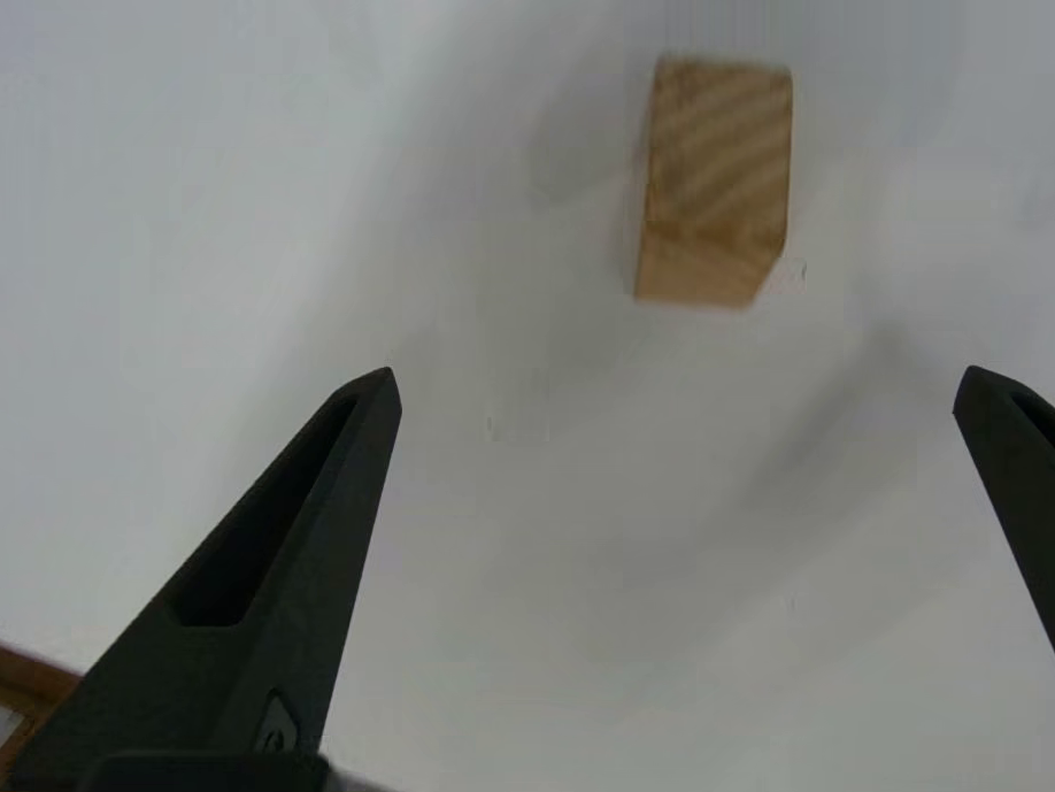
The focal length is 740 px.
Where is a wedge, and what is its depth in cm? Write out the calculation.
Pixel: (714, 185)
Opposite edges: (706, 305), (726, 60)
Size in pixels = sqrt((726 - 706)^2 + (305 - 60)^2) = 246 px
Actual size: about 4.7 cm
Depth = focal length * actual size / size in pixels = 740 * 4.7 / 246 = 14.1 cm
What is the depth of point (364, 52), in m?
0.136
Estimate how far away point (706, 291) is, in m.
0.154
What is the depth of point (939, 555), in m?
0.203
